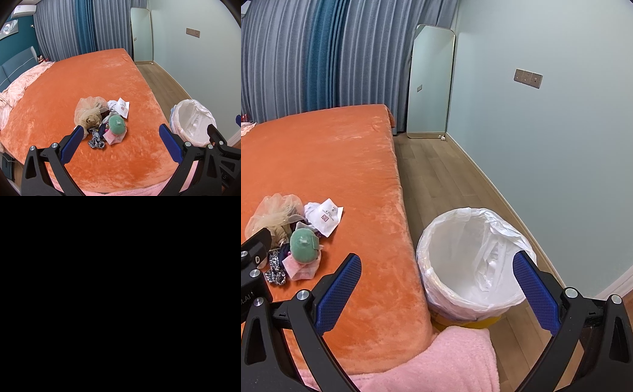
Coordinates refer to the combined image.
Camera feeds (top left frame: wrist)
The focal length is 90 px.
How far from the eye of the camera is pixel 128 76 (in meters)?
0.670

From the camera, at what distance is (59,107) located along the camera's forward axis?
0.477 meters

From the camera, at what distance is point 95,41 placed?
5.600 ft

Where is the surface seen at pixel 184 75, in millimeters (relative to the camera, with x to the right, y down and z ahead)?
(936, -335, 1115)

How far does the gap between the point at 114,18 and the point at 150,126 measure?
2.105m

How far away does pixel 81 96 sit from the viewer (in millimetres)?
540

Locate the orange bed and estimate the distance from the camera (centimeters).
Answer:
(75,84), 65.9 centimeters

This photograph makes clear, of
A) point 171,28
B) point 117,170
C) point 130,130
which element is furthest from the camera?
point 171,28

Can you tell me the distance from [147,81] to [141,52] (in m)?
0.949

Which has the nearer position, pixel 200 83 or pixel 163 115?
pixel 163 115

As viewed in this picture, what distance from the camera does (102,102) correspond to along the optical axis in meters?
0.405

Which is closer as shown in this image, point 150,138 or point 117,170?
point 117,170

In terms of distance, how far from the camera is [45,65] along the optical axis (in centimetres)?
125.6

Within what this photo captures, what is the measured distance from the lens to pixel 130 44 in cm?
184.6

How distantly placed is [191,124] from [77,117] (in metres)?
0.608

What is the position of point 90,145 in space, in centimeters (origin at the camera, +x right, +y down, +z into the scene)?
(-10.8, 17.1, 29.2)

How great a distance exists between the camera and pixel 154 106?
0.436 m

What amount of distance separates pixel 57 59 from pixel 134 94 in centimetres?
228.5
